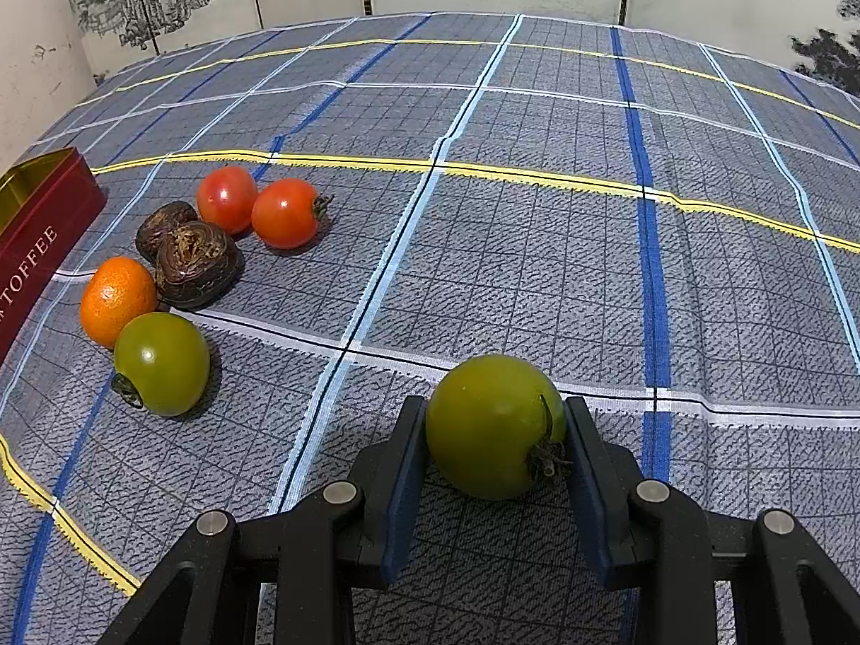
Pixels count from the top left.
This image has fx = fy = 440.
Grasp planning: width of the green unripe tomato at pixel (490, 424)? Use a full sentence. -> The breadth of the green unripe tomato at pixel (490, 424) is about 3.4 centimeters.
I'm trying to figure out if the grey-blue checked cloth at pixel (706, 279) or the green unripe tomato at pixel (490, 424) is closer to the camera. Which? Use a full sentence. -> Of the green unripe tomato at pixel (490, 424) and the grey-blue checked cloth at pixel (706, 279), the one nearer the lens is the green unripe tomato.
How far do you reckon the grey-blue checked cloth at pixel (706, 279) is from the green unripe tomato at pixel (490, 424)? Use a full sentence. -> The estimated distance from the green unripe tomato at pixel (490, 424) to the grey-blue checked cloth at pixel (706, 279) is 11.7 centimeters.
